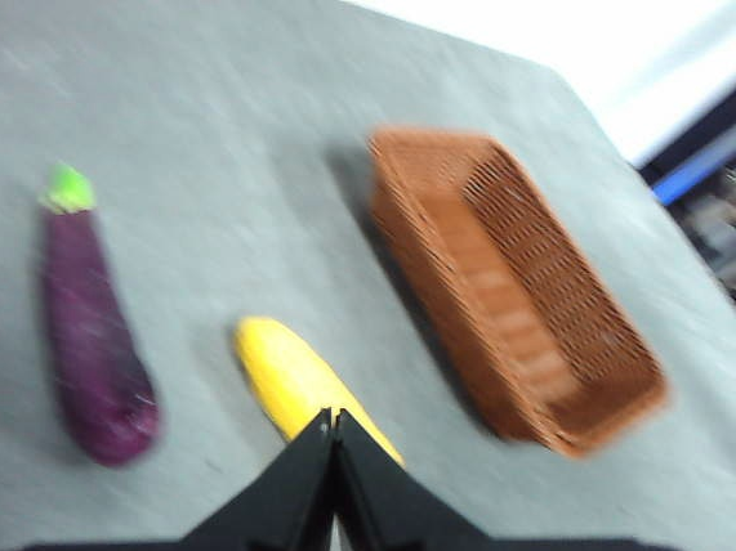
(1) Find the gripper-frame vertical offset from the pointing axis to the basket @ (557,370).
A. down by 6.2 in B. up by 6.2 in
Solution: A.
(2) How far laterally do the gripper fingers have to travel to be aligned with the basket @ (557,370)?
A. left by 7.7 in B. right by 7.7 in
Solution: B.
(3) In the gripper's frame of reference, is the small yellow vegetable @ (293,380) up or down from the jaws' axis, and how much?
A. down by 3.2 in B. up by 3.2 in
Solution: A.
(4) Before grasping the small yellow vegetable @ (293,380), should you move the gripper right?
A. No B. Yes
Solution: A.
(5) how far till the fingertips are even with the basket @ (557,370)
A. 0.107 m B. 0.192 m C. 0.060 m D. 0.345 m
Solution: D.
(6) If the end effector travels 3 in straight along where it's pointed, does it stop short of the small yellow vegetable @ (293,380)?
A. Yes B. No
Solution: A.
